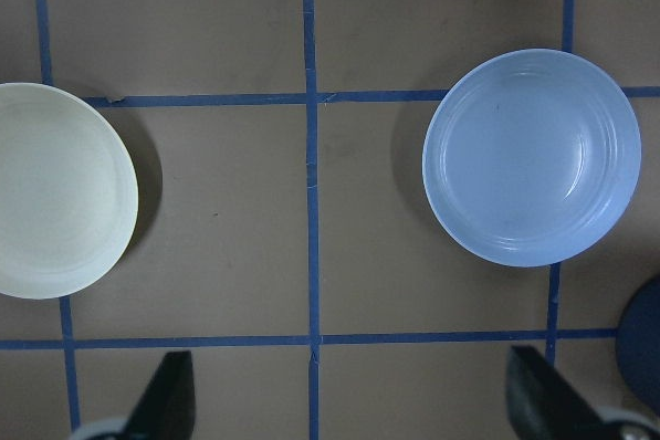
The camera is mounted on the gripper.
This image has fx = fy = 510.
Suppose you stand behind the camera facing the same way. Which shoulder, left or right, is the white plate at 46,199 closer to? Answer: left
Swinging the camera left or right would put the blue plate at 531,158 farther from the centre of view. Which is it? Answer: left
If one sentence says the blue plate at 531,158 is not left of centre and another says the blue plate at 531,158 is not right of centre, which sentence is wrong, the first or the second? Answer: the second
